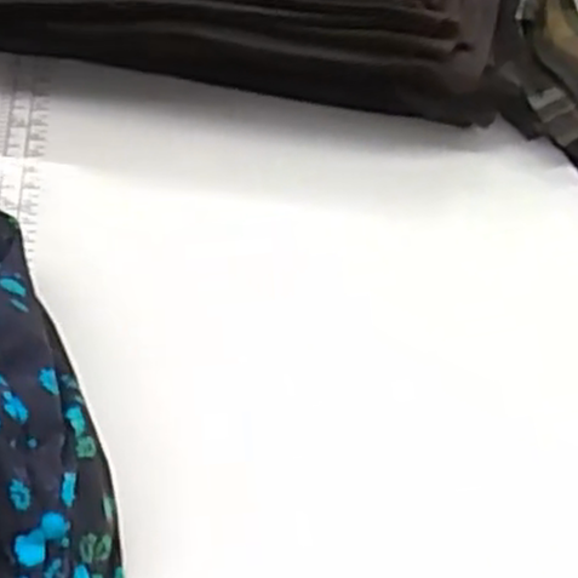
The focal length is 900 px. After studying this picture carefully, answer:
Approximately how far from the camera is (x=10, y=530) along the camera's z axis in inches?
8.62

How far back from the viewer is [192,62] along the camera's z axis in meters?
0.406

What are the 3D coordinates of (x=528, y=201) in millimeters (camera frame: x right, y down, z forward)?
(102, -38, 394)

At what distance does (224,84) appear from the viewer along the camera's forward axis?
1.380 feet

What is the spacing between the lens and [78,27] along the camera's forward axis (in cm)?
38.2

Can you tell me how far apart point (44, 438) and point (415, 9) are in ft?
0.799

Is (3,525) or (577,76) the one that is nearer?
(3,525)

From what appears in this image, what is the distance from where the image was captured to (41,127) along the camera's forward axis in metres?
0.403

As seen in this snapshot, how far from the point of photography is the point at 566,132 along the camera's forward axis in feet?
1.314

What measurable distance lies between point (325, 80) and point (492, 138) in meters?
0.081

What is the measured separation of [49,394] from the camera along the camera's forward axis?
246 mm

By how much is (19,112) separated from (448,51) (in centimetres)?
19.6

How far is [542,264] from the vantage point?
37.8cm

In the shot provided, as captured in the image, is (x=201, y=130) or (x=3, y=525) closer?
(x=3, y=525)

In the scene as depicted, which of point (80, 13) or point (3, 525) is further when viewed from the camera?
point (80, 13)

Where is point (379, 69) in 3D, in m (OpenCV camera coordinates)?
(0.039, -0.095, 0.386)

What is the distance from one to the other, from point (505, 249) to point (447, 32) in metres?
0.095

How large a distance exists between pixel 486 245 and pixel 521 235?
17 mm

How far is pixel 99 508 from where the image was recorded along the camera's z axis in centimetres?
25.4

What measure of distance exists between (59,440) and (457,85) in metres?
0.238

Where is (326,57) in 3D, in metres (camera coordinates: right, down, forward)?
(0.016, -0.100, 0.383)
